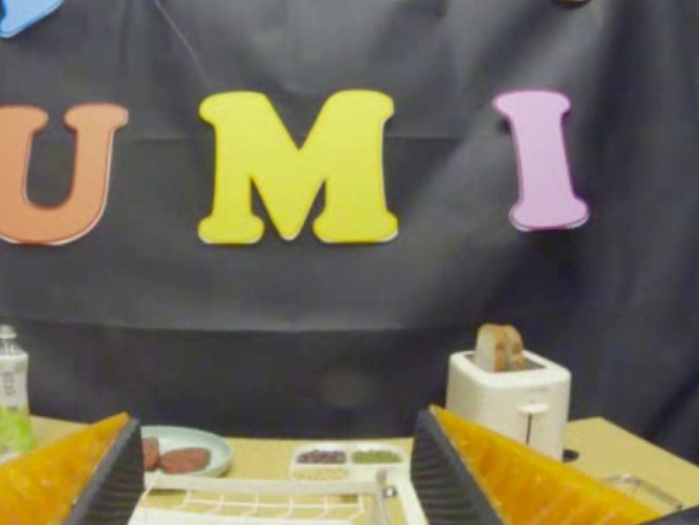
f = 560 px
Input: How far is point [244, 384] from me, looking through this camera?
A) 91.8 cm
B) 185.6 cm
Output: A) 91.8 cm
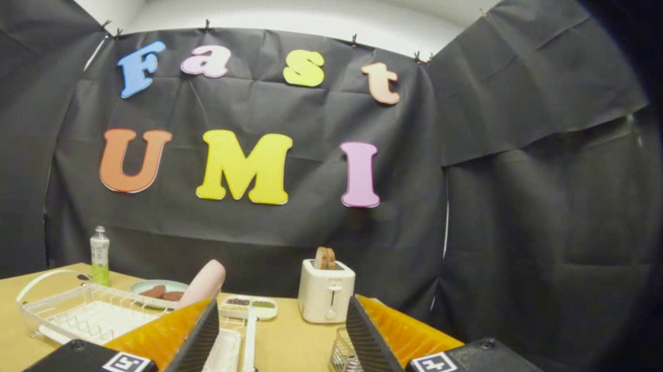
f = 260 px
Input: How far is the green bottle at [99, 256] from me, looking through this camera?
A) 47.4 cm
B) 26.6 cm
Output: A) 47.4 cm
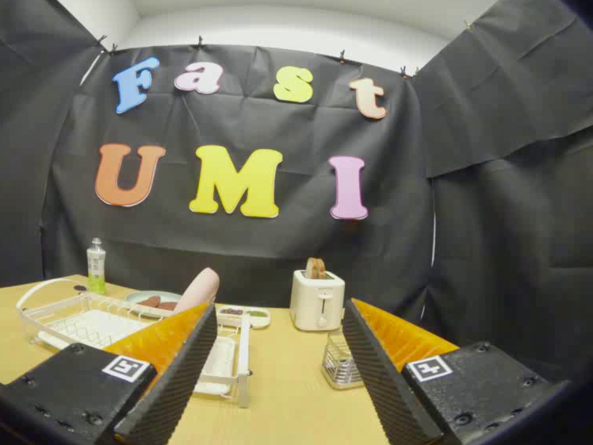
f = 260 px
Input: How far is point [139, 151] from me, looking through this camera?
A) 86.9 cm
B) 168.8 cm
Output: A) 86.9 cm
